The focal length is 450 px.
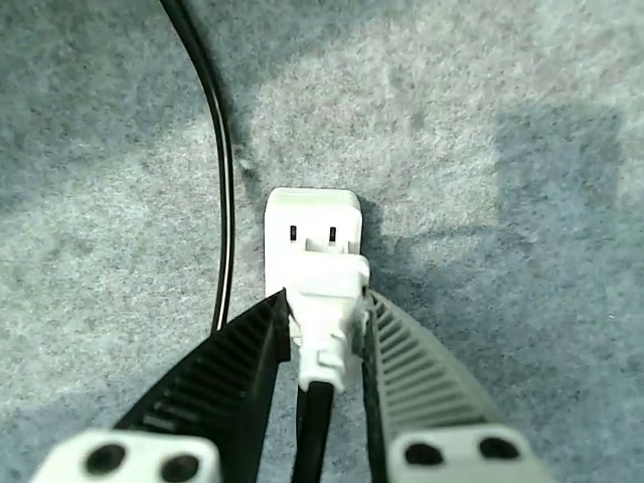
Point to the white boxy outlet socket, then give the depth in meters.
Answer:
(311,213), 0.139 meters

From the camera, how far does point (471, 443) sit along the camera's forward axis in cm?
7.4

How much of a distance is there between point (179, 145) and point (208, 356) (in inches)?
2.93

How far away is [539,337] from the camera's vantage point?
0.175 m

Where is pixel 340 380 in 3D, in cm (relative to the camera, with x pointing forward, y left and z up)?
(11.2, -0.4, -3.4)

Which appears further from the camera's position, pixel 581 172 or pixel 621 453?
pixel 621 453

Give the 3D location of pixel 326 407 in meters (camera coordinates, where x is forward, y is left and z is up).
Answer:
(0.107, -0.001, -0.039)

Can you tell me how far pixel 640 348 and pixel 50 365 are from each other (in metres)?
0.235

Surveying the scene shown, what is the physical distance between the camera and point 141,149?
0.478 feet

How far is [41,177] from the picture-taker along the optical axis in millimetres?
151

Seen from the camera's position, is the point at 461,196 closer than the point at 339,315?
No

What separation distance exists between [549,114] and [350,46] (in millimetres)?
64

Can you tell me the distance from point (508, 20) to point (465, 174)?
0.148ft

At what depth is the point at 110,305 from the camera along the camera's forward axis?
172 mm

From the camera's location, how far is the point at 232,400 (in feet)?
0.296

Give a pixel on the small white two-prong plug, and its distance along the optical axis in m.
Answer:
(328,281), 0.128 m

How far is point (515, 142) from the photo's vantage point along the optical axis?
0.143 m

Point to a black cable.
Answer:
(224, 182)

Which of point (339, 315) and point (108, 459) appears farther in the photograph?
point (339, 315)

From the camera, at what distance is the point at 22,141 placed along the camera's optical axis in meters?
0.145
